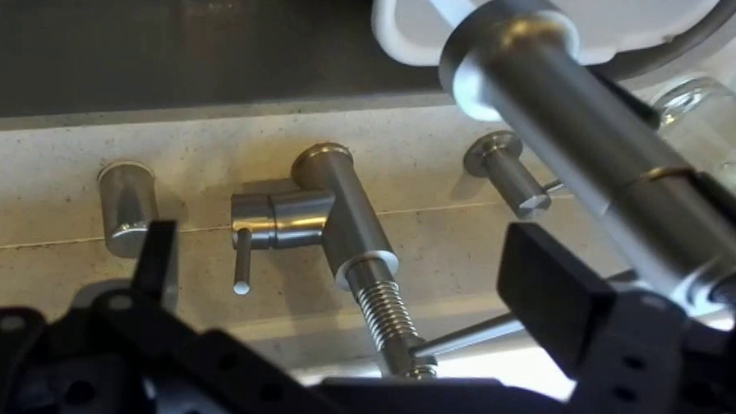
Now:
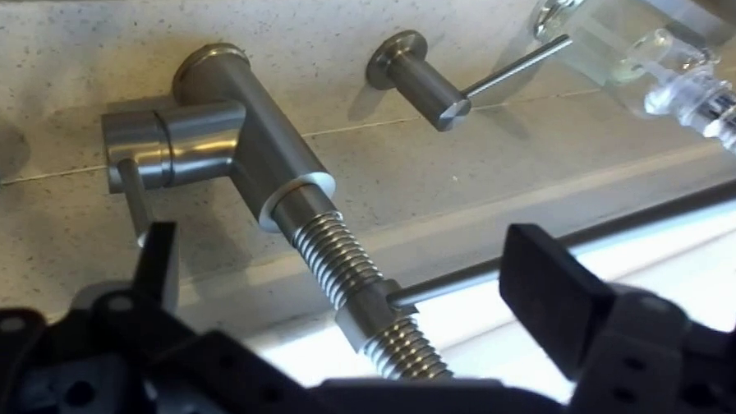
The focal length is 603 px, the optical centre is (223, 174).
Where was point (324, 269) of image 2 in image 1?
[373, 322]
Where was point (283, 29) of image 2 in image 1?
[380, 132]
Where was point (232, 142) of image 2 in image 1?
[323, 220]
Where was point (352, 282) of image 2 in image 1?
[391, 335]
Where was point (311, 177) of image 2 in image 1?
[378, 252]
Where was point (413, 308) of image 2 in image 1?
[431, 359]
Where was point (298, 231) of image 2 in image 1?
[360, 292]
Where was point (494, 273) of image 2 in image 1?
[462, 340]
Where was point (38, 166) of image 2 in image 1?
[193, 222]
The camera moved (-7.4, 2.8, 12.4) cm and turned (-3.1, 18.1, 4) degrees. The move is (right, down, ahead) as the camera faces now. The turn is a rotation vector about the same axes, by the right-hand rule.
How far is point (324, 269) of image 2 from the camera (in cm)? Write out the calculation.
Same point in image 1: (373, 322)
Lens distortion: small
With the camera's turn undone = (373, 322) rotated by (3.1, -18.1, -4) degrees = (187, 280)
Disparity in x = 187 - 324 = -137 px
Pixels from centre = 187 - 223 = -36 px
Depth = (focal length * move right - pixels from centre * move ahead) / disparity = (603 * (-7.4) - (-36) * 12.4) / (-137) = (-4462.2 - (-446.4)) / (-137) = -4015.8 / (-137) = 29.3 cm
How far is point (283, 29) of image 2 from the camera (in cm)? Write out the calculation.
Same point in image 1: (380, 132)
Lens distortion: small
With the camera's turn undone = (380, 132) rotated by (3.1, -18.1, -4) degrees = (182, 97)
Disparity in x = 182 - 283 = -101 px
Pixels from centre = 182 - 223 = -41 px
Depth = (focal length * move right - pixels from centre * move ahead) / disparity = (603 * (-7.4) - (-41) * 12.4) / (-101) = (-4462.2 - (-508.4)) / (-101) = -3953.8 / (-101) = 39.1 cm
